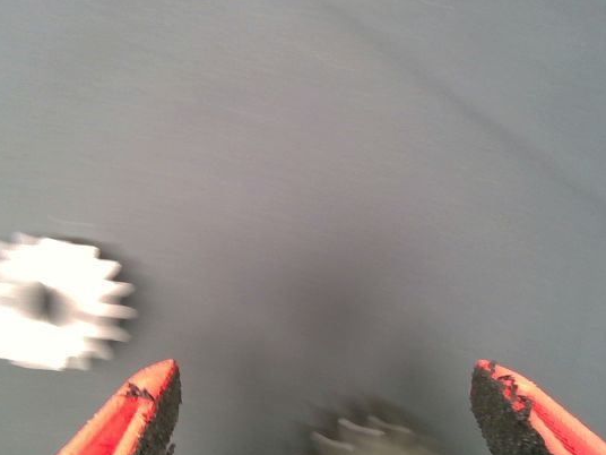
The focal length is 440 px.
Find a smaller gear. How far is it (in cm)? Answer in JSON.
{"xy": [48, 308], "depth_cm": 14.7}
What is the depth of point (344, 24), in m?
0.176
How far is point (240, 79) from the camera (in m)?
0.167
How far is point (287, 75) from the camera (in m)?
0.171
